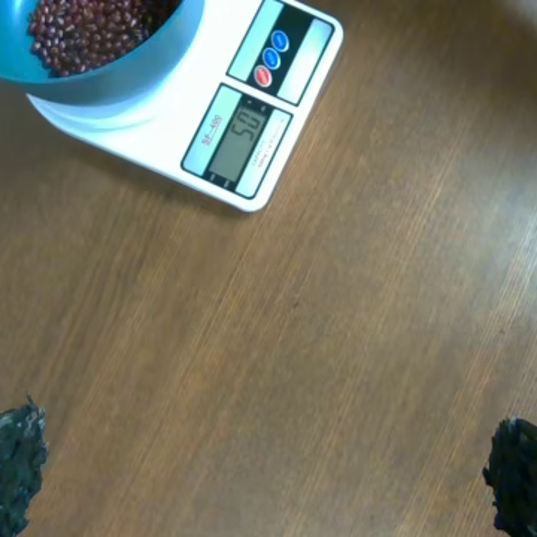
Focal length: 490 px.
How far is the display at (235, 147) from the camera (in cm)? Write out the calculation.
True size ≈ 5.1 cm
Edge pixels: (222, 176), (254, 110)
Size in pixels = √((254 - 222)² + (176 - 110)²) = 73 px
Distance from the camera = focal length × true size / size in pixels = 490 × 5.1 / 73 = 34.2 cm
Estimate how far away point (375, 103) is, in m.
0.348
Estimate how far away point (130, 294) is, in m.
0.338
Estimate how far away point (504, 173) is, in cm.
33.2
